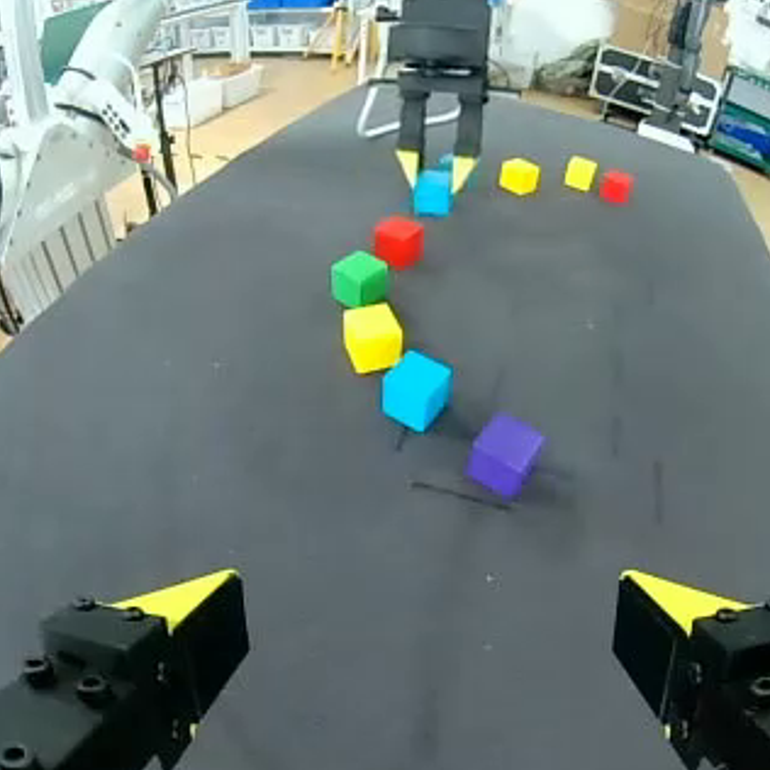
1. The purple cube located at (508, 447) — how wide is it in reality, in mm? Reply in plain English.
The purple cube located at (508, 447) is roughly 33 millimeters across.
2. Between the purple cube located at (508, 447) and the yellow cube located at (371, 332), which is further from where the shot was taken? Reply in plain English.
Comparing how far the yellow cube located at (371, 332) and the purple cube located at (508, 447) are from the camera, the farther is the yellow cube.
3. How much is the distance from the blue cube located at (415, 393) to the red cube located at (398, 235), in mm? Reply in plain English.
The vector from the blue cube located at (415, 393) to the red cube located at (398, 235) has a length of 171 millimeters.
